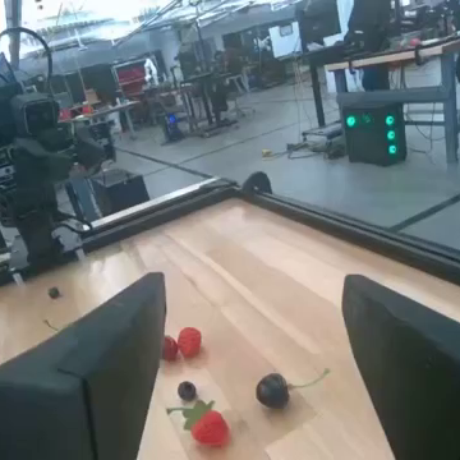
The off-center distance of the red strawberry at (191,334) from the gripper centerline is 41mm left.
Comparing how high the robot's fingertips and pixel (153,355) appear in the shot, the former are higher.
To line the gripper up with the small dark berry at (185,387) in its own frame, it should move 41mm left and 187mm down.
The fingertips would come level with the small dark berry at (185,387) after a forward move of 181mm.
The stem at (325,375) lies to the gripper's right.
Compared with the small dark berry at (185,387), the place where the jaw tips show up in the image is higher.
